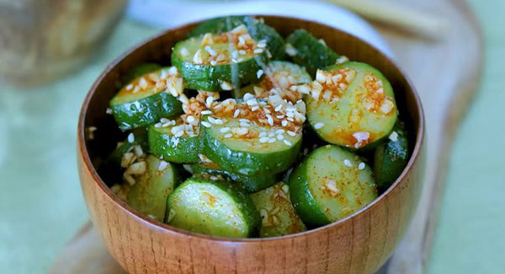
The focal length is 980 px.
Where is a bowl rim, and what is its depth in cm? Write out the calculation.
Position in the image: (239, 239)
Edge pixels: (77, 148), (421, 146)
Apparent size = sqrt((421 - 77)**2 + (148 - 146)**2) = 344 px
True size ~ 11.6 cm
Distance from the camera = focal length * true size / apparent size = 980 * 11.6 / 344 = 33.0 cm
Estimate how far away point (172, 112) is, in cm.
35.4
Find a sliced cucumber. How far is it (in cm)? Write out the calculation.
Position in the image: (251, 139)
Edge pixels: (203, 131), (300, 146)
Apparent size = sqrt((300 - 203)**2 + (146 - 131)**2) = 98 px
True size ~ 3.3 cm
Distance from the camera = focal length * true size / apparent size = 980 * 3.3 / 98 = 33.0 cm
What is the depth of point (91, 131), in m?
0.36
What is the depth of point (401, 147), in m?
0.34
